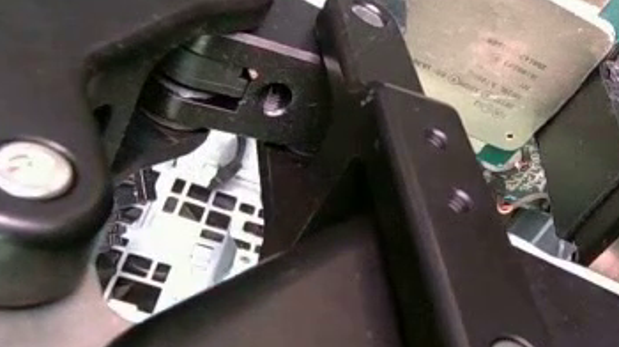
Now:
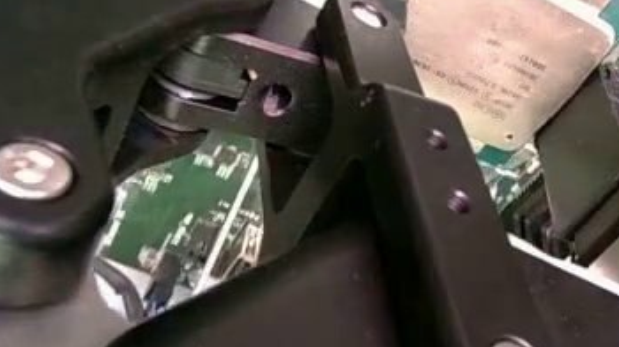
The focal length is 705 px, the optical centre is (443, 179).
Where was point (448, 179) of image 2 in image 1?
on the gripper
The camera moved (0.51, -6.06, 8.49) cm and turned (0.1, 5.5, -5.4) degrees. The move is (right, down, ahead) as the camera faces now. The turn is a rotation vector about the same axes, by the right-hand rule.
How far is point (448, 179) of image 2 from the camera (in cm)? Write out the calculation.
In image 1: it moves with the camera, so can't triangulate
Depth: about 8.6 cm
